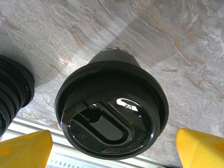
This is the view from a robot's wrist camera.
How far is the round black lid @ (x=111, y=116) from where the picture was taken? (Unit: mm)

about 90 mm

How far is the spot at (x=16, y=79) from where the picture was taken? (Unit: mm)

about 180 mm

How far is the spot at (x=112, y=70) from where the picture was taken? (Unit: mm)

about 91 mm

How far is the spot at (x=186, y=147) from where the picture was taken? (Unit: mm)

about 82 mm

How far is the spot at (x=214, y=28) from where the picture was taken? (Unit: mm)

about 173 mm

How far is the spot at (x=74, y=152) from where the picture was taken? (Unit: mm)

about 310 mm

